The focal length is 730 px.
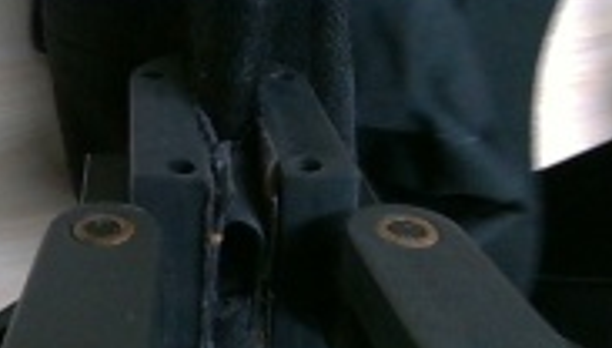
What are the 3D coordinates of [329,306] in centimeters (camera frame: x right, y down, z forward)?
(0.2, 1.5, 8.7)

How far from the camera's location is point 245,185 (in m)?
0.093

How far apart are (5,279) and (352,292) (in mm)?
162

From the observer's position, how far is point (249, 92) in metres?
0.100

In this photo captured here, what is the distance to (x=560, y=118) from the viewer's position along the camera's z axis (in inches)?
18.46

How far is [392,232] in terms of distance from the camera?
0.263 feet

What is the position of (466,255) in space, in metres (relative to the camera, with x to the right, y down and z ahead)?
(0.015, 0.008, 0.076)

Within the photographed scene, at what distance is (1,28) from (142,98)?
0.365ft

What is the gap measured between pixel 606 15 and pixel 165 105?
448 mm

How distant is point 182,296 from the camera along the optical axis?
0.084 metres

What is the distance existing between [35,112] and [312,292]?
5.51 inches

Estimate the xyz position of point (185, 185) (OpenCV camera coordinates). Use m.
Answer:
(-0.013, 0.001, 0.080)

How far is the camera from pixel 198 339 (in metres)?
0.086

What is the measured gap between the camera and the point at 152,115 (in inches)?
3.62

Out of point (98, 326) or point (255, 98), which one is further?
point (255, 98)

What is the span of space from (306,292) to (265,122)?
0.021m

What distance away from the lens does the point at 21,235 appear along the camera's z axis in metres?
0.207

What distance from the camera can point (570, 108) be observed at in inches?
18.76
